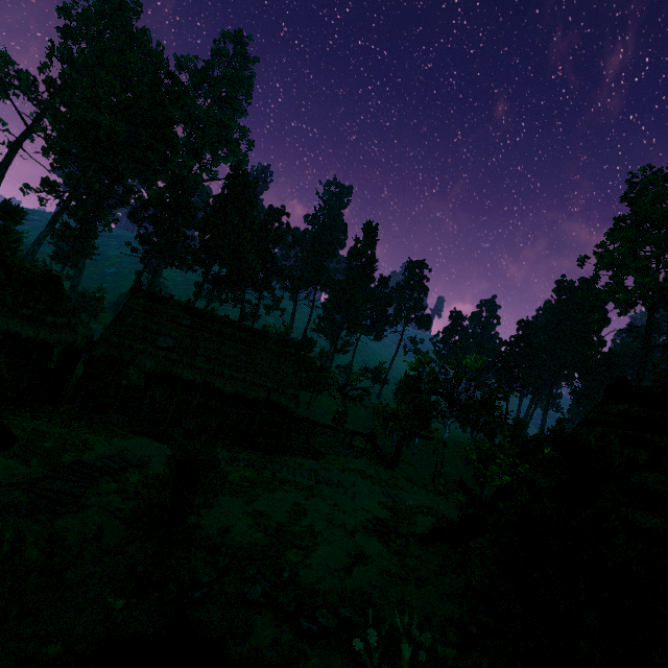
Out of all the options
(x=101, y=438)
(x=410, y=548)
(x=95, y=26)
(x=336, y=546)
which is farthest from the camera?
(x=95, y=26)

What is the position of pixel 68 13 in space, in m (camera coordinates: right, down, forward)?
(-41.31, -49.91, 51.94)

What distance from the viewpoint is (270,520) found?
12.4 metres

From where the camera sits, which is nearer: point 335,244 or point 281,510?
point 281,510

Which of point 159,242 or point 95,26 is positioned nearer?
point 159,242

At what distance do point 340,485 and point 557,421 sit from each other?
47.9 ft

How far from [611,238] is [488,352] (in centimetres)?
2802

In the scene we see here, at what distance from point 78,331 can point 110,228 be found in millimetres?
54942

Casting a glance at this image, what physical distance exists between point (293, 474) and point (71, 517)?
1035 cm

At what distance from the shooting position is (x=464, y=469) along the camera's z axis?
147ft

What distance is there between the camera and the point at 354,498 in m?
17.3

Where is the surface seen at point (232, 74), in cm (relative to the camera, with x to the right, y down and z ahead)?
(-2053, -5232, 6738)

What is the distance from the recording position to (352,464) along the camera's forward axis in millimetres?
24188

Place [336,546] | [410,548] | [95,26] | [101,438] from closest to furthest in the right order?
[336,546], [410,548], [101,438], [95,26]

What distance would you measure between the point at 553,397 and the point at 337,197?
60.6m

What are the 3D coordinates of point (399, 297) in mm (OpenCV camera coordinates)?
(13525, -7466, 69250)

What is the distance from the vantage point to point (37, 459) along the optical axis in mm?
12148

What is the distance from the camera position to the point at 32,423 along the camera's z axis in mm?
14281

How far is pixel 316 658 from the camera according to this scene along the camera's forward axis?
7.69 m

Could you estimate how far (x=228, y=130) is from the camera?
5438cm

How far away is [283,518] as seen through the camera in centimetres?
1291

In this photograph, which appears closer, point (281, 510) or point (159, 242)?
point (281, 510)

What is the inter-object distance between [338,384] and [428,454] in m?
17.4
